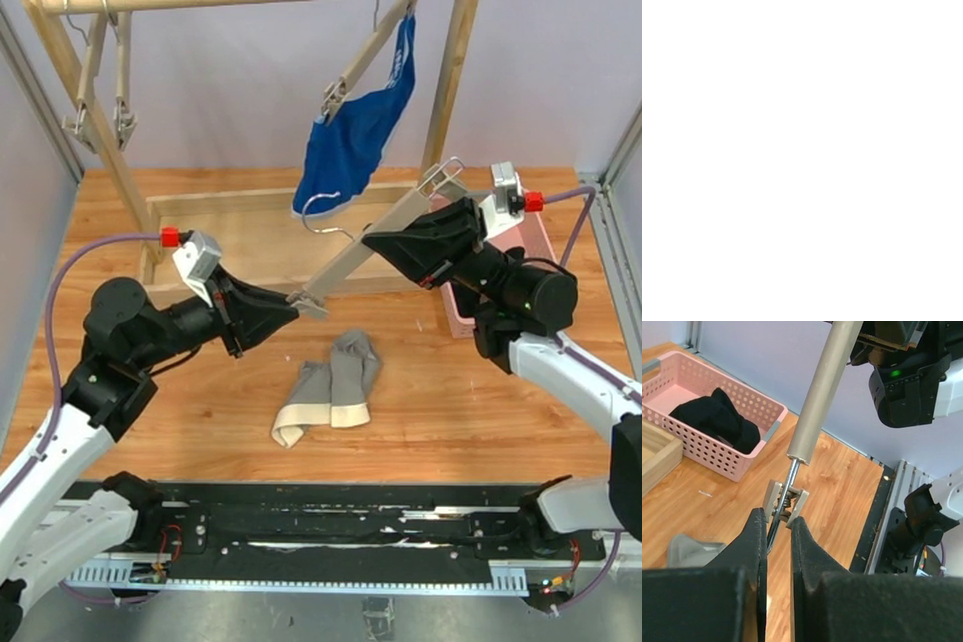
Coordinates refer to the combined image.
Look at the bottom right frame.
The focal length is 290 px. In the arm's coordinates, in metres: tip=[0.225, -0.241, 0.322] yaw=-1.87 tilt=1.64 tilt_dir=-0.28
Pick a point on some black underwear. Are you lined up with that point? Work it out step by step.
Black underwear: at (719, 421)
Going straight down, the gripper lands at: (783, 520)
Offset right in the picture ≈ -0.071 m
Offset up in the picture ≈ 0.383 m
Picture right, in the arm's axes = (cos(yaw), sin(yaw)) = (cos(-1.87), sin(-1.87)) = (-0.295, -0.956)
Picture up, in the arm's axes = (-sin(yaw), cos(yaw)) = (0.956, -0.295)
Move = offset right × picture right + offset up × picture up = -0.071 × (-0.295, -0.956) + 0.383 × (0.956, -0.295) = (0.387, -0.045) m
Target = tip + move = (0.225, -0.241) + (0.387, -0.045) = (0.612, -0.286) m
Distance to move = √(0.387² + (-0.045)²) = 0.390 m
Lined up (within 0.02 m)? 0.390 ≥ 0.02, so no
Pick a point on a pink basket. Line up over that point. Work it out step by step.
Pink basket: at (717, 458)
Going straight down, the gripper lands at: (783, 520)
Offset right in the picture ≈ -0.058 m
Offset up in the picture ≈ 0.314 m
Picture right, in the arm's axes = (cos(yaw), sin(yaw)) = (cos(-1.87), sin(-1.87)) = (-0.295, -0.956)
Picture up, in the arm's axes = (-sin(yaw), cos(yaw)) = (0.956, -0.295)
Move = offset right × picture right + offset up × picture up = -0.058 × (-0.295, -0.956) + 0.314 × (0.956, -0.295) = (0.317, -0.037) m
Target = tip + move = (0.225, -0.241) + (0.317, -0.037) = (0.542, -0.278) m
Distance to move = √(0.317² + (-0.037)²) = 0.319 m
Lined up already (within 0.02 m)? 0.319 ≥ 0.02, so no
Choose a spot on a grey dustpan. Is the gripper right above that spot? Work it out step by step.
Grey dustpan: at (690, 552)
Going straight down, the gripper lands at: (783, 520)
Offset right in the picture ≈ -0.062 m
Offset up in the picture ≈ 0.132 m (measured parallel to the ground, though from here the point appears below the landing spot)
Picture right, in the arm's axes = (cos(yaw), sin(yaw)) = (cos(-1.87), sin(-1.87)) = (-0.295, -0.956)
Picture up, in the arm's axes = (-sin(yaw), cos(yaw)) = (0.956, -0.295)
Move = offset right × picture right + offset up × picture up = -0.062 × (-0.295, -0.956) + 0.132 × (0.956, -0.295) = (0.144, 0.020) m
Target = tip + move = (0.225, -0.241) + (0.144, 0.020) = (0.369, -0.221) m
Distance to move = √(0.144² + 0.020²) = 0.145 m
Lined up (within 0.02 m)? 0.145 ≥ 0.02, so no
